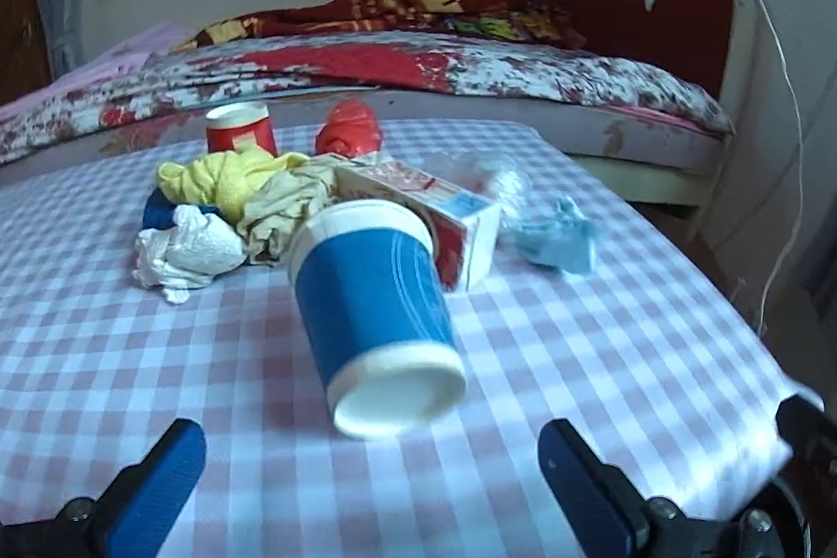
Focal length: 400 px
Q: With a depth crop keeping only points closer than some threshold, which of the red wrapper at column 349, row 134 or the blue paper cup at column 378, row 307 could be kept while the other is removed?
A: The blue paper cup
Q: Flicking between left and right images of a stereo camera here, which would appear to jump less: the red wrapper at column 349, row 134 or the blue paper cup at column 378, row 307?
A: The red wrapper
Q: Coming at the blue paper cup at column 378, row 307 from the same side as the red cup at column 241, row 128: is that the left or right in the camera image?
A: Left
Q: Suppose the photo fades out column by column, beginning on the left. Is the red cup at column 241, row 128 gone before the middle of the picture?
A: Yes
